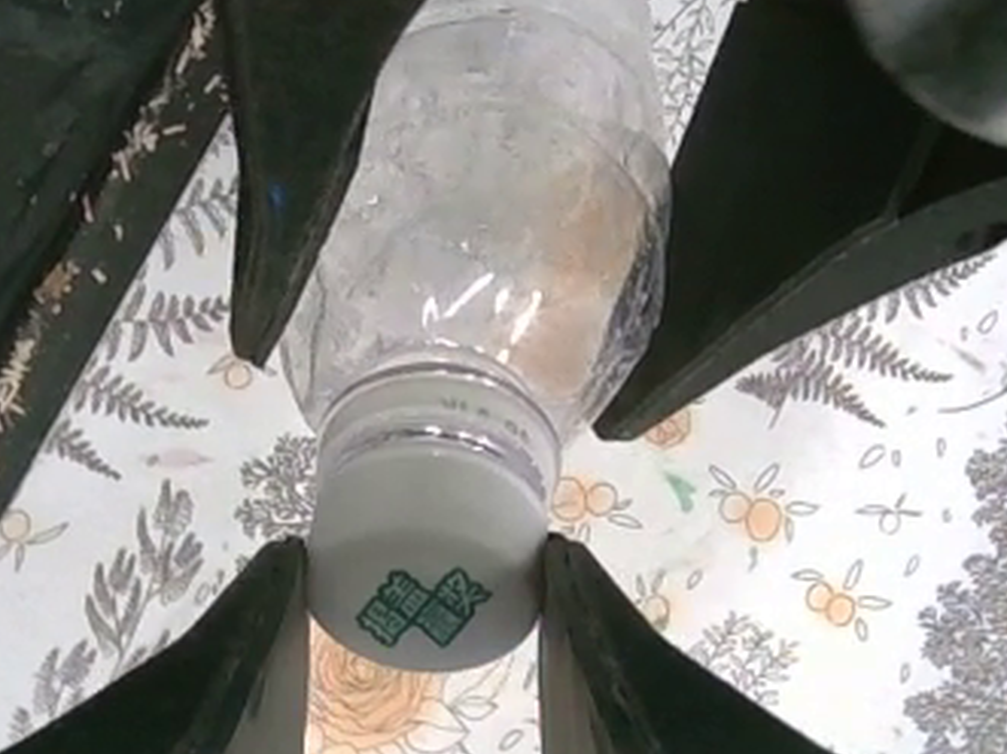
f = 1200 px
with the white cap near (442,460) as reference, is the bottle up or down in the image up
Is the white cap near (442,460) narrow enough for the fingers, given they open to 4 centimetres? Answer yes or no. yes
